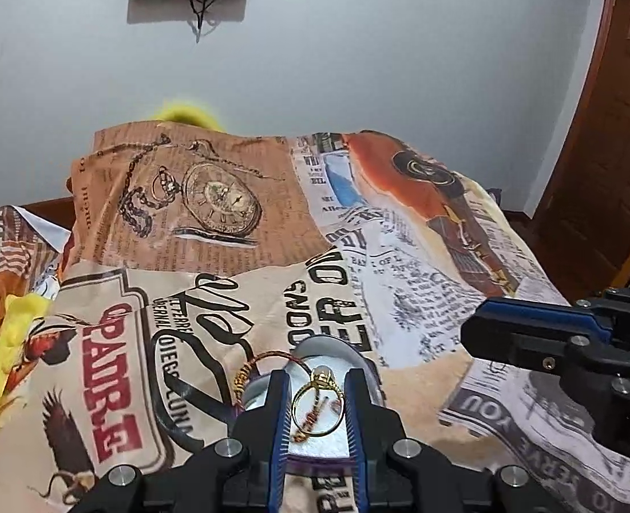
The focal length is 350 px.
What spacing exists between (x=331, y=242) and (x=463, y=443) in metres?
0.351

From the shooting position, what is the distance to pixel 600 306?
108 mm

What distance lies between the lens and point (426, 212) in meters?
0.600

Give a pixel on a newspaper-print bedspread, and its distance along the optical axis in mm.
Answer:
(433,279), 369 mm

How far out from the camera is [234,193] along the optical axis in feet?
1.745

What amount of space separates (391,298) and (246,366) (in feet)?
0.579

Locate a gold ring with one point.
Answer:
(295,408)

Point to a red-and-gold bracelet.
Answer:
[261,363]

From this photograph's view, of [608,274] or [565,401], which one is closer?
[565,401]

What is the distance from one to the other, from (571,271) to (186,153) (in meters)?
2.079

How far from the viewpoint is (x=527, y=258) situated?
52.0 centimetres

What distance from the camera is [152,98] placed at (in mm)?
1105

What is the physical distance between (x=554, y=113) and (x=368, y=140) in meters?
1.696

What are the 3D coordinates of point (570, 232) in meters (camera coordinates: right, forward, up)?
(1.504, 1.681, 0.180)

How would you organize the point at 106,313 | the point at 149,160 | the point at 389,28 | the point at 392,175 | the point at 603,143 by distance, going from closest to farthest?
the point at 106,313, the point at 149,160, the point at 392,175, the point at 389,28, the point at 603,143

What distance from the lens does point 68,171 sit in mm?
1126

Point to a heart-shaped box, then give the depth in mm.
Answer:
[319, 349], 251 mm

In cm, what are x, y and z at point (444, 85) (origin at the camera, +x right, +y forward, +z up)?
(58.4, 140.6, 80.1)

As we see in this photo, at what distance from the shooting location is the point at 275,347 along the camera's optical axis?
0.274m

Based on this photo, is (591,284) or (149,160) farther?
(591,284)

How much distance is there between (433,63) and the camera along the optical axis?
1.326 metres
